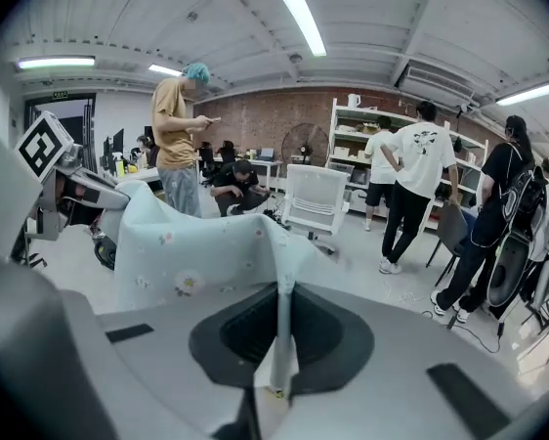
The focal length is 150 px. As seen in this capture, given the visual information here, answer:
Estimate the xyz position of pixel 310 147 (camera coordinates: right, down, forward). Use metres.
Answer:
(0.529, -1.096, 2.037)

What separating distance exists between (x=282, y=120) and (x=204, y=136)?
2802mm

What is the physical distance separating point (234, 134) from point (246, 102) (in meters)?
0.931

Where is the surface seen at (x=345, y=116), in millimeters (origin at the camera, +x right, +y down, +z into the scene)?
(1325, -1956, 2259)

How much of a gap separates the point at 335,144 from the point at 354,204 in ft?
4.171

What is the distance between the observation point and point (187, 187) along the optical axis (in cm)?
89.1

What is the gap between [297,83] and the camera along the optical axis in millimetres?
2509

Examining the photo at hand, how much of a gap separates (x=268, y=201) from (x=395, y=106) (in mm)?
3255

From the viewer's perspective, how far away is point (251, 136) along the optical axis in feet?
11.586

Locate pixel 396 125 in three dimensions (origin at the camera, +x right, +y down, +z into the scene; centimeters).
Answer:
(223.2, -173.4, 192.2)

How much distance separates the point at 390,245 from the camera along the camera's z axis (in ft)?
4.133

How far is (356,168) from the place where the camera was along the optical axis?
7.730 feet

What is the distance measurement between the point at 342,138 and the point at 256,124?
2177 millimetres

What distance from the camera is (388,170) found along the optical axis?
61.81 inches

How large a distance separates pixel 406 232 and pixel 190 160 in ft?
6.131

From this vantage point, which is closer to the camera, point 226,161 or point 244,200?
point 244,200

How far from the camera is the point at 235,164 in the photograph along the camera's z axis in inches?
57.37

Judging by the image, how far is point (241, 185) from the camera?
68.91 inches

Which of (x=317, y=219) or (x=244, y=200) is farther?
(x=244, y=200)

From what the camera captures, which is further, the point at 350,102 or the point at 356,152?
the point at 356,152

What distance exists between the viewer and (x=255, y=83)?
2905 mm

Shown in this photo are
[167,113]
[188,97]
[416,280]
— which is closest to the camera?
[167,113]

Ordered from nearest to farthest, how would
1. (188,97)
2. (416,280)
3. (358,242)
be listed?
(416,280) → (358,242) → (188,97)
